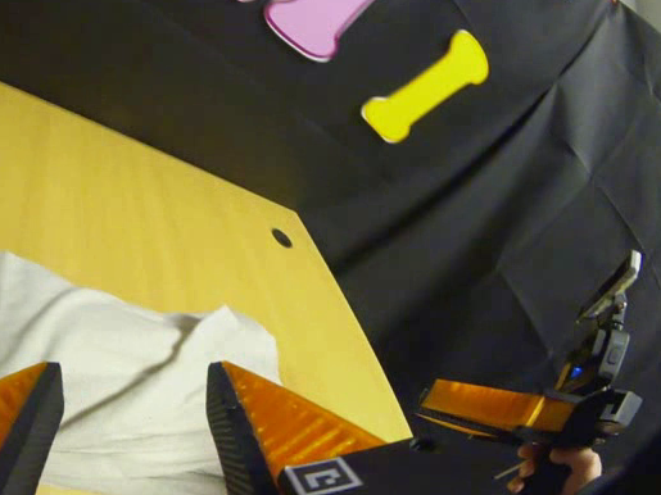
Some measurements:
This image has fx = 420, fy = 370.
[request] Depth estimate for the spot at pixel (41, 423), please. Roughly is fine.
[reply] roughly 9 cm
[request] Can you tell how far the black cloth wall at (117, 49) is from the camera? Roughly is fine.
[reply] roughly 44 cm
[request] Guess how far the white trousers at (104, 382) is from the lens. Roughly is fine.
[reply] roughly 26 cm
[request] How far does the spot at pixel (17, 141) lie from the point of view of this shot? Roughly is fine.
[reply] roughly 40 cm
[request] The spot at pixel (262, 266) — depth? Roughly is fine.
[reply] roughly 73 cm
